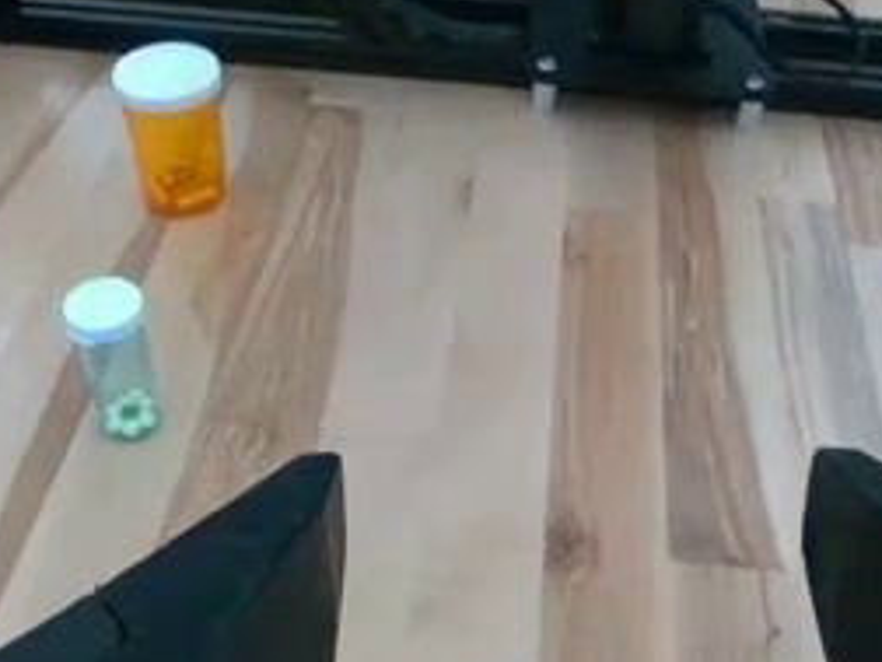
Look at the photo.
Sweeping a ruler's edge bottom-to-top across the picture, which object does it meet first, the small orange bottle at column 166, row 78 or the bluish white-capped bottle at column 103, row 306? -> The bluish white-capped bottle
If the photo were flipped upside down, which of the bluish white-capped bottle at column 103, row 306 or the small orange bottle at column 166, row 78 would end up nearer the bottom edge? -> The small orange bottle
